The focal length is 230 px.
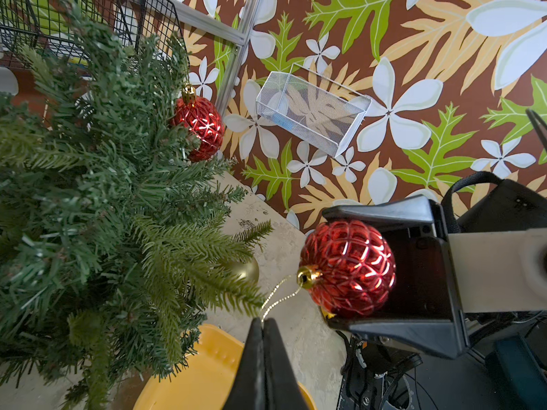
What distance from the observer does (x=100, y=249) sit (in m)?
0.141

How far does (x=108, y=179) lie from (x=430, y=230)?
0.690 ft

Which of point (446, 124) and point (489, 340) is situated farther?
point (489, 340)

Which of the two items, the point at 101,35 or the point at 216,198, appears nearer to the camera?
the point at 101,35

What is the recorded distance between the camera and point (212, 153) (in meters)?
0.214

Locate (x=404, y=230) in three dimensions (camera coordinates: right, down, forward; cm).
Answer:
(10.0, 1.8, 18.2)

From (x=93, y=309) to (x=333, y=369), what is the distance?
478 mm

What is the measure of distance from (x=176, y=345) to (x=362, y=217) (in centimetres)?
14.7

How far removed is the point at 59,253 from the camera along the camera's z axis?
0.117m

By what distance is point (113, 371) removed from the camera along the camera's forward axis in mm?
175

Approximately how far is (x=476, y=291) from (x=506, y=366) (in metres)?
0.675

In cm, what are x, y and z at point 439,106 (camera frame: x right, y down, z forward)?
(39.7, -22.4, 57.2)

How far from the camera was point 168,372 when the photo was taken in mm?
194

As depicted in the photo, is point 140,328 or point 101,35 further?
point 140,328

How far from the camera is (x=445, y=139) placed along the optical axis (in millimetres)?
587

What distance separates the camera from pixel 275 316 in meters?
0.505

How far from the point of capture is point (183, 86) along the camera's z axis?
0.593 ft
